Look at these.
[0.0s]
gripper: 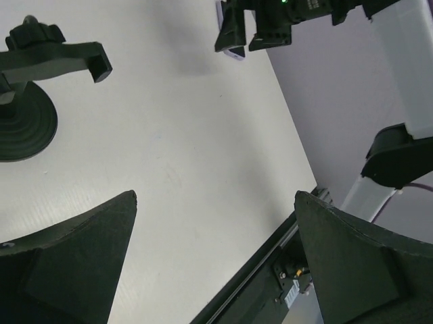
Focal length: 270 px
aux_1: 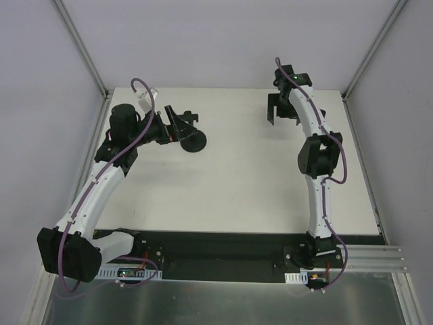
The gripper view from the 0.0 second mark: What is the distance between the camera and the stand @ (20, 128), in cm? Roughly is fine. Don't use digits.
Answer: Thirty-one centimetres.
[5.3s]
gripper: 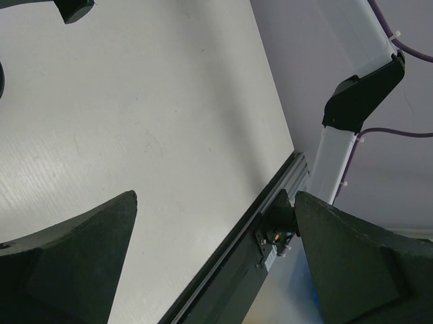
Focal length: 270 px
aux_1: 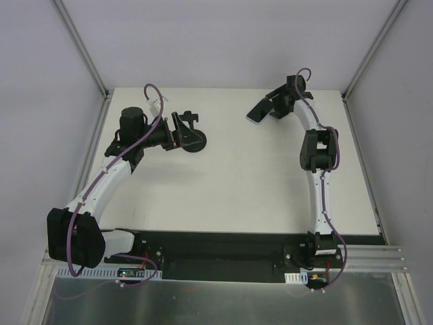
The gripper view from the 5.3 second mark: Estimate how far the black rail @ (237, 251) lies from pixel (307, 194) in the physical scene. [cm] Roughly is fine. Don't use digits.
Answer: Forty-four centimetres.
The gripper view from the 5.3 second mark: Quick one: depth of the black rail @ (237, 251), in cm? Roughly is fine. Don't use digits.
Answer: Fifty-four centimetres.
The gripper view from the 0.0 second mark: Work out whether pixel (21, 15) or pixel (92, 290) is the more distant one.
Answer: Pixel (21, 15).
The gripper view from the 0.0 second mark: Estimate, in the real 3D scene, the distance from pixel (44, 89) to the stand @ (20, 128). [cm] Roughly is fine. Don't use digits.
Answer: Seven centimetres.
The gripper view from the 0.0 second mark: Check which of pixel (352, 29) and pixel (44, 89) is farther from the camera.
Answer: Pixel (352, 29).
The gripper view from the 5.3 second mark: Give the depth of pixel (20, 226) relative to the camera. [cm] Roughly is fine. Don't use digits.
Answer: Twenty-seven centimetres.
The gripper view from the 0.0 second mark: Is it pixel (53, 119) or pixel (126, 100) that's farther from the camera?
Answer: Pixel (126, 100).
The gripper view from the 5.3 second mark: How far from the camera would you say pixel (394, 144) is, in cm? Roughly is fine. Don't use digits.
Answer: Seventy-three centimetres.
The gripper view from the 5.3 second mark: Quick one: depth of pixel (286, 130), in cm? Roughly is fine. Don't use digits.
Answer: Eighty centimetres.
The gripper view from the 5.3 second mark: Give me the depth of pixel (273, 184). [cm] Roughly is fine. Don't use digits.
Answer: Seventy centimetres.
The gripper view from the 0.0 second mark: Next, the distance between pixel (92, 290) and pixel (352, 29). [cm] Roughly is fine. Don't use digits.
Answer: Eighty-one centimetres.
